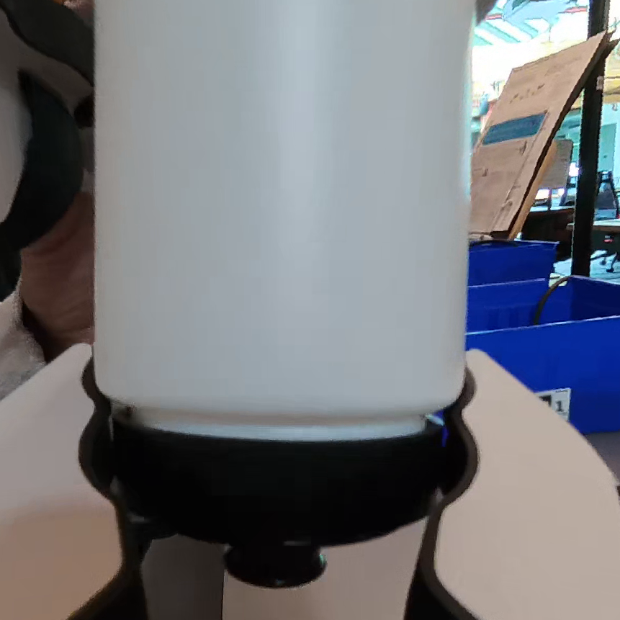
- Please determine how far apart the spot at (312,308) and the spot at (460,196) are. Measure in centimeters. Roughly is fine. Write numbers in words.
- three centimetres
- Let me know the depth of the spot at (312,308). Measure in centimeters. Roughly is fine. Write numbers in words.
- eight centimetres
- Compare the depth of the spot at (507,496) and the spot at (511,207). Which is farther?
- the spot at (511,207)
